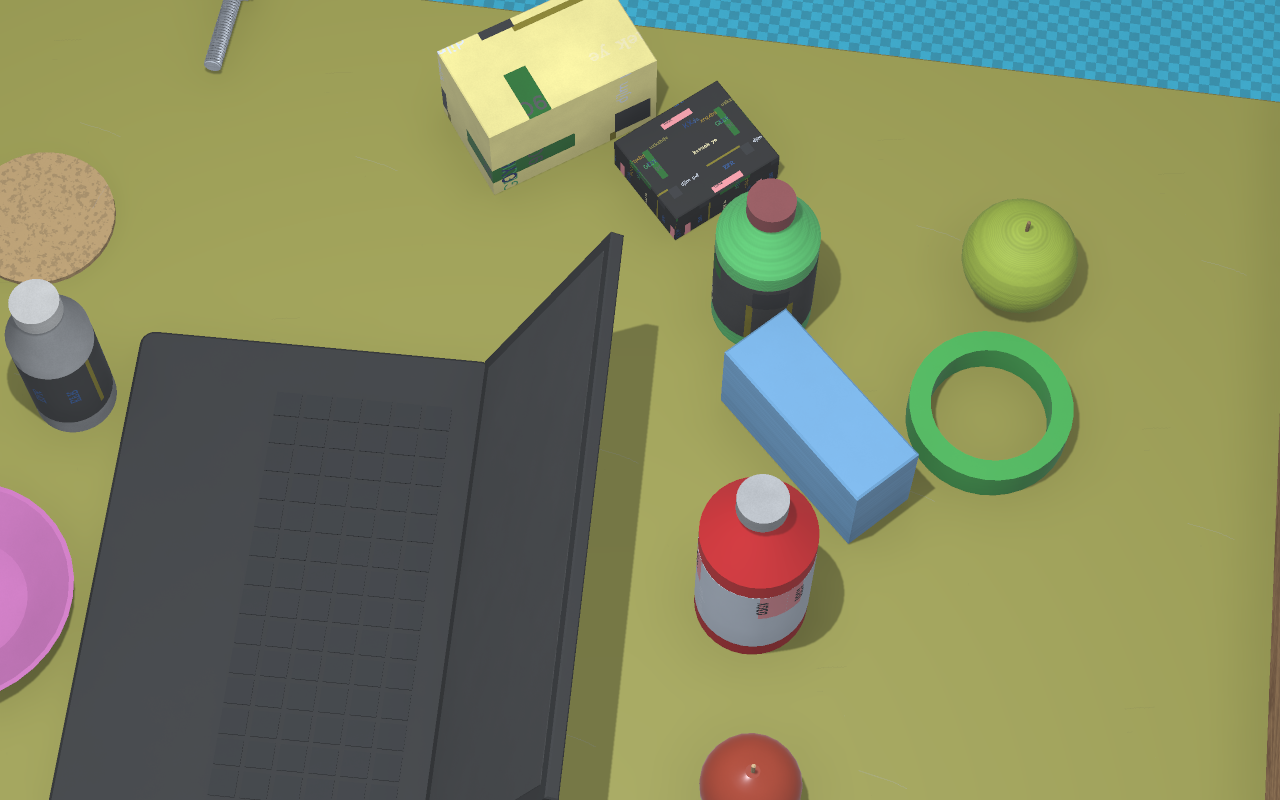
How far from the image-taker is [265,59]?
176.8 cm

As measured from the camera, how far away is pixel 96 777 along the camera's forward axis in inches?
60.83

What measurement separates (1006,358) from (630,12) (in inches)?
42.98

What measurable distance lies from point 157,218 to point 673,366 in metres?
0.35

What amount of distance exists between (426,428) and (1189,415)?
1.585ft

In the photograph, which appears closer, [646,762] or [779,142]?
[646,762]

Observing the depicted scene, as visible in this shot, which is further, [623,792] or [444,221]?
[444,221]

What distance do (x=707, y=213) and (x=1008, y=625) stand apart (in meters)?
0.33

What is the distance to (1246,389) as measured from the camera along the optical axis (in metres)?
1.67

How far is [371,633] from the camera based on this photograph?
5.192ft

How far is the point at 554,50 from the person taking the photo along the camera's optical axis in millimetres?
1685

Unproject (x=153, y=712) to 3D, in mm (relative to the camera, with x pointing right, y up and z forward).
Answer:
(-290, -187, 1562)

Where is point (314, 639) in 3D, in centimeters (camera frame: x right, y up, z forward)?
(-19.7, -14.5, 158.1)

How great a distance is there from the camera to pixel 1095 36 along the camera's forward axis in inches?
104.26

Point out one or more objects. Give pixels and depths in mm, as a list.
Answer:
- laptop (345, 567): 1601 mm

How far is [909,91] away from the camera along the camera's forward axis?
176.0cm

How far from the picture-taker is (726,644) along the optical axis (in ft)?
5.20
